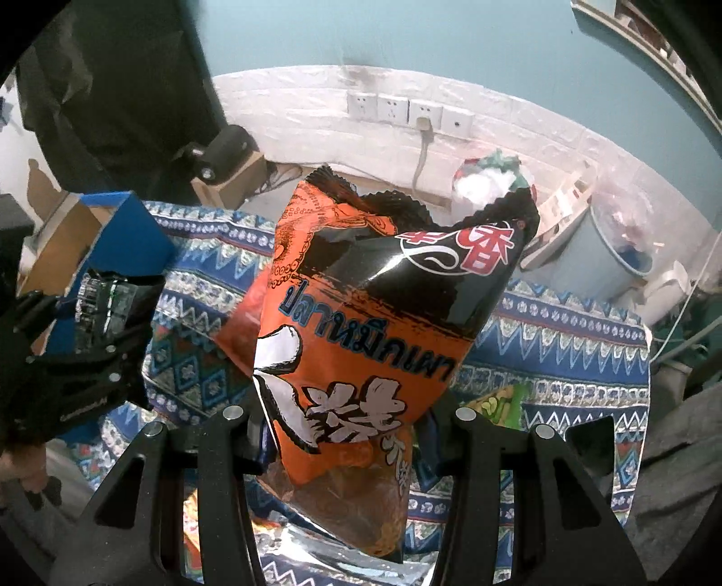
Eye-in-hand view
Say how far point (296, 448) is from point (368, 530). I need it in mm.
Around 51 mm
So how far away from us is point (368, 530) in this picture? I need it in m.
Around 0.077 m
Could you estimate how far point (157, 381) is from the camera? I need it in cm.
Around 22.7 cm
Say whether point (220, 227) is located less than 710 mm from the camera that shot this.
Yes
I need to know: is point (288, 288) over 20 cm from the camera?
No
